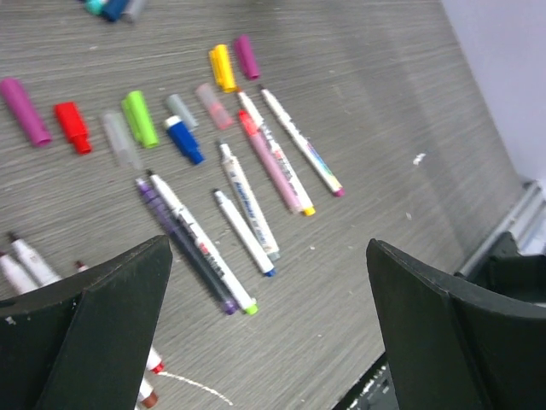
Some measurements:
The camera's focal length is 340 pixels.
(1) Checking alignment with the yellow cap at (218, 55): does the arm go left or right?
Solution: left
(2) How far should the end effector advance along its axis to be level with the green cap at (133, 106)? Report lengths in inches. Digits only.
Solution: 5.0
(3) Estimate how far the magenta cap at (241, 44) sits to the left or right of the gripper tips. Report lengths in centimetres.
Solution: 2.8 left
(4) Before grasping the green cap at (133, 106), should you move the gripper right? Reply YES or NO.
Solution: NO
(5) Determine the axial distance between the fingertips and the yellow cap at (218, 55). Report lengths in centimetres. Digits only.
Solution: 20.8
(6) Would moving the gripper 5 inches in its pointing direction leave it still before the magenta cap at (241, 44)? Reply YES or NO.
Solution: YES
